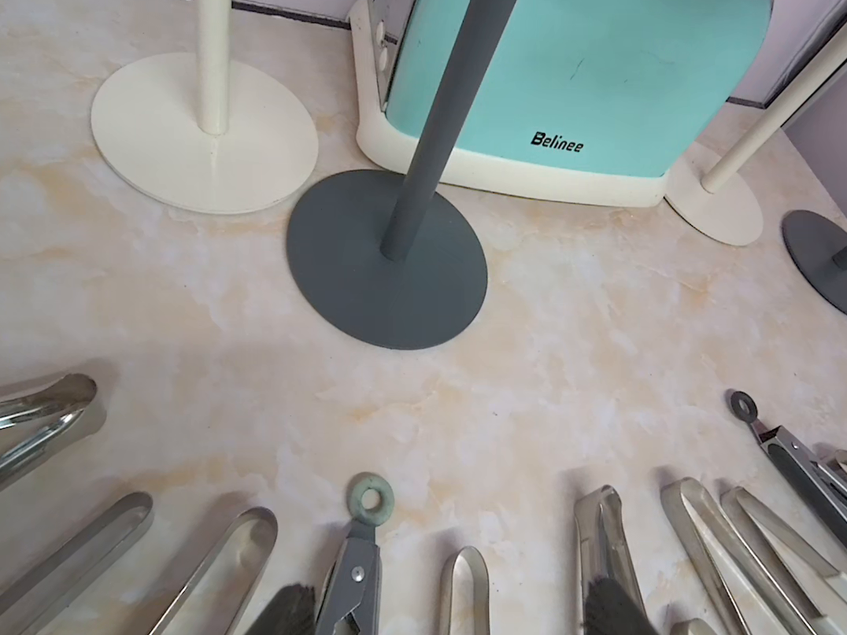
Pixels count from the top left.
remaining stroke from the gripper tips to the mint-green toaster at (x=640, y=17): 30 cm.
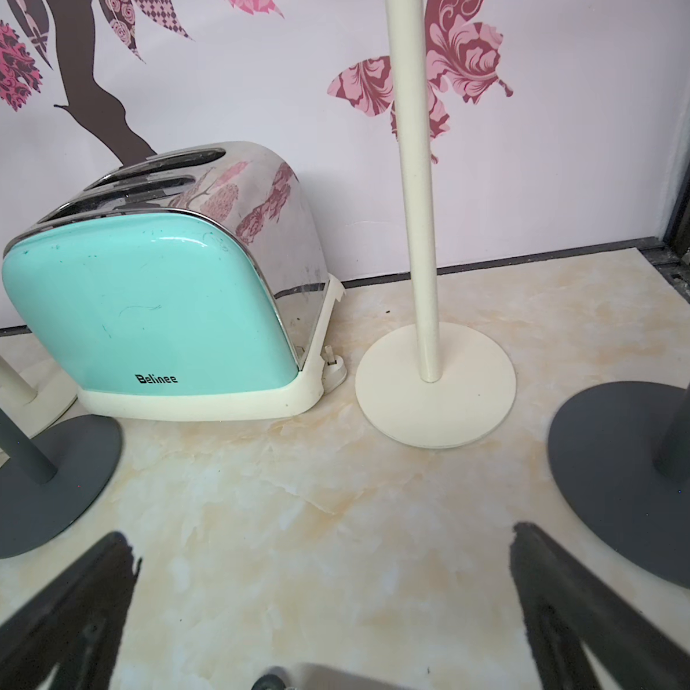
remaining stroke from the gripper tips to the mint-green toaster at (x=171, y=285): 20 cm.
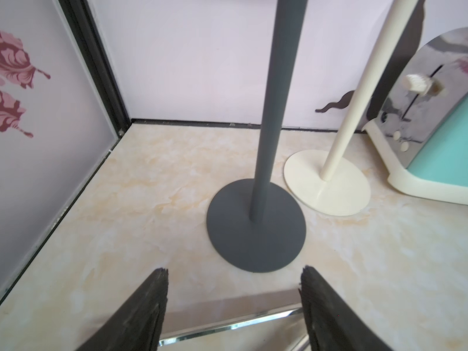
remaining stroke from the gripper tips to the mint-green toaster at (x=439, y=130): 18 cm.
